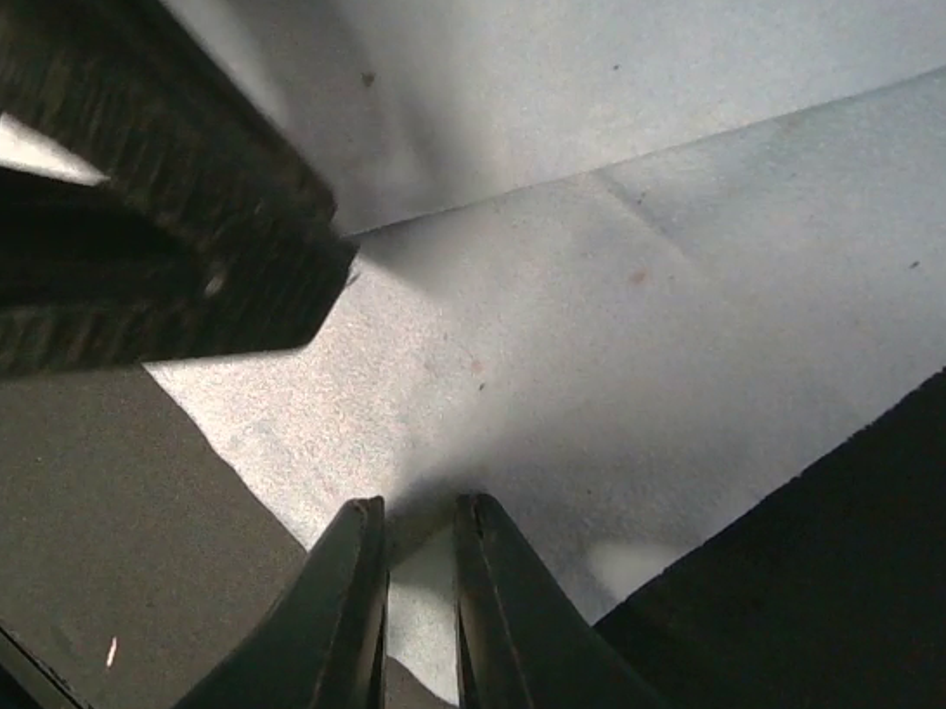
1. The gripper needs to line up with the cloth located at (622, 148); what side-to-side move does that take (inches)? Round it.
1 in right
